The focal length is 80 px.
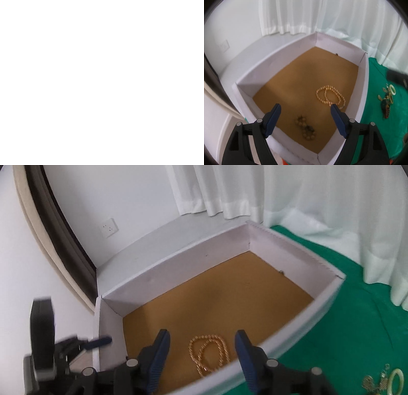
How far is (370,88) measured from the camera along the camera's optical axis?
0.26 metres

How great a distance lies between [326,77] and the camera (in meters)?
0.28

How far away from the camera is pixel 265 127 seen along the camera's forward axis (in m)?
0.06

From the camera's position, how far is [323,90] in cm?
24.6

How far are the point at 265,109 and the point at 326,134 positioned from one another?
0.592 ft

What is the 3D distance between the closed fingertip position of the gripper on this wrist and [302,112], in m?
0.08

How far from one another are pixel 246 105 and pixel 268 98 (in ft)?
0.32

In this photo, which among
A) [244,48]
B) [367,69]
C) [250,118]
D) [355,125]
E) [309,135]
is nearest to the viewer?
[355,125]

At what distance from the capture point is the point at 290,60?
0.31m

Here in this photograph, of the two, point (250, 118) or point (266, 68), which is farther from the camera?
point (266, 68)

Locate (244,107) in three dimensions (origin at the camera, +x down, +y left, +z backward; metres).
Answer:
(0.047, 0.125, -0.122)

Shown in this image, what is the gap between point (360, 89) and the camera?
0.18m

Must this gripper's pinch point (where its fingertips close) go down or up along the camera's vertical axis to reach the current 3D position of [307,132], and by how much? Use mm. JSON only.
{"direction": "down", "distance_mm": 84}

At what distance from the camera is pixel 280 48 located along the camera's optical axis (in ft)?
0.77

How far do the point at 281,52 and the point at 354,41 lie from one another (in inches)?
20.94

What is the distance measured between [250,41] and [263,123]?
0.80m

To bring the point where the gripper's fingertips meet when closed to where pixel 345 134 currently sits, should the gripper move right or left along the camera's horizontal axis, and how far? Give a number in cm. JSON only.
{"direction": "right", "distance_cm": 4.0}

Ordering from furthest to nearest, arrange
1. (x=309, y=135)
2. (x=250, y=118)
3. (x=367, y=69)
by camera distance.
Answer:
(x=367, y=69)
(x=309, y=135)
(x=250, y=118)

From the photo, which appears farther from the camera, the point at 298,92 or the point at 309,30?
the point at 309,30

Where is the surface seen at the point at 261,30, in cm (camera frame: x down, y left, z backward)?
(-55.4, 44.5, -55.9)

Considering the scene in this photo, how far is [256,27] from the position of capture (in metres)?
0.49

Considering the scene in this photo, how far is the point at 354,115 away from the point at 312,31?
62.5 centimetres

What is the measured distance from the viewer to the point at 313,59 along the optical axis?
33.7 cm

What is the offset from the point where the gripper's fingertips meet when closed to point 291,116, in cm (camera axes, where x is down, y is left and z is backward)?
(5.1, 3.4, -6.2)

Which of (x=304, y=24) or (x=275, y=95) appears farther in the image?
(x=304, y=24)

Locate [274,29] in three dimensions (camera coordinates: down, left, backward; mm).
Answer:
(-543, 302, -595)

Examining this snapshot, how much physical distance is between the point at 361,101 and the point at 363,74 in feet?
0.39
